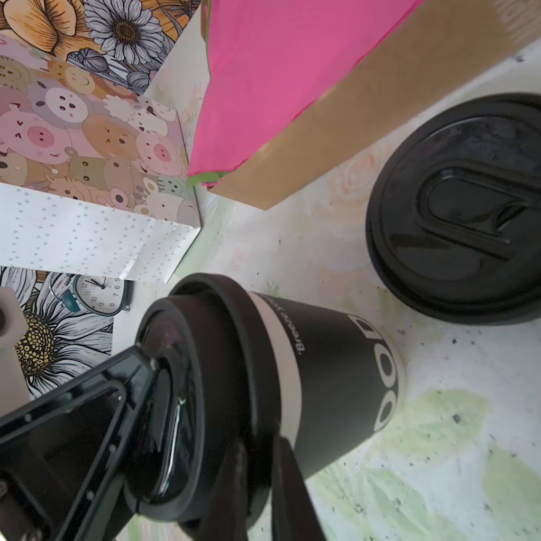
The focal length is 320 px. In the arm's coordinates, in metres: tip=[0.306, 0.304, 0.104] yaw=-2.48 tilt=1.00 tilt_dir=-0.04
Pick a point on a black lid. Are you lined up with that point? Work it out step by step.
Black lid: at (206, 390)
Going straight down, the gripper lands at: (314, 432)
Gap right in the image ≈ -0.006 m
Gap up in the image ≈ 0.018 m
Image right, in the arm's axes = (cos(yaw), sin(yaw)) = (cos(-2.48), sin(-2.48)) = (-0.789, -0.614)
Image up, in the arm's axes = (-sin(yaw), cos(yaw)) = (0.614, -0.789)
Move = gap right × image right + gap up × image up = -0.006 × (-0.789, -0.614) + 0.018 × (0.614, -0.789) = (0.016, -0.011) m
Goal = tip + move = (0.306, 0.304) + (0.016, -0.011) = (0.322, 0.293) m
Distance to move = √(0.016² + (-0.011)²) = 0.019 m
Lined up (within 0.02 m)? 0.019 < 0.02, so yes
